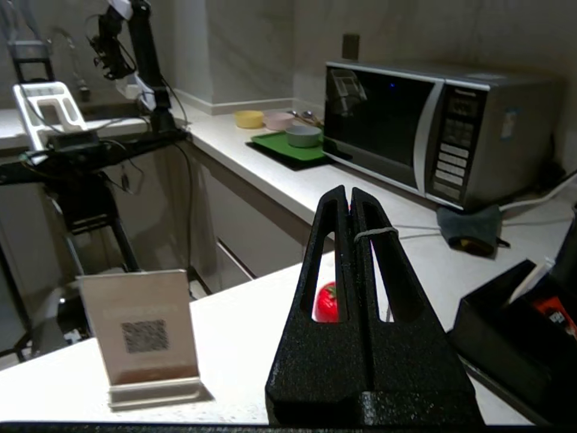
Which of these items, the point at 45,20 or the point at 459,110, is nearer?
the point at 459,110

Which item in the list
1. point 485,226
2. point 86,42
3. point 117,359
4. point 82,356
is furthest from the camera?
point 86,42

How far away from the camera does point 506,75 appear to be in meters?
0.822

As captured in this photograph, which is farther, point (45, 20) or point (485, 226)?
point (45, 20)

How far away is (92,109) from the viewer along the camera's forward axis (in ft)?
5.694

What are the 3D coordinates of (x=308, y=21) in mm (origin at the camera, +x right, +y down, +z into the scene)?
(84, -770, 1549)

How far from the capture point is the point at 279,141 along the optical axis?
1.267 m

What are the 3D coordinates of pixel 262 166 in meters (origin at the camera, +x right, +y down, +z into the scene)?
(-0.069, -0.139, 1.113)

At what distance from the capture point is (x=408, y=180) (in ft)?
2.882

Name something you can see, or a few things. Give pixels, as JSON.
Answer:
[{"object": "thin pale string", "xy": [377, 231]}]

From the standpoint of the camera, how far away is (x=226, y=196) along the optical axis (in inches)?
52.57

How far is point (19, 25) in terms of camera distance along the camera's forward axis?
1.140 meters

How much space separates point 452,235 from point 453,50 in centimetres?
60.6

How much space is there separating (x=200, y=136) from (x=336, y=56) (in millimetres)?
595

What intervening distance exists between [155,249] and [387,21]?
1.350 metres

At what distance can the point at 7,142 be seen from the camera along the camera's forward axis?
135.1 centimetres

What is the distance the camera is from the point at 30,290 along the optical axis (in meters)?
1.603

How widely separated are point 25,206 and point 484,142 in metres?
1.549
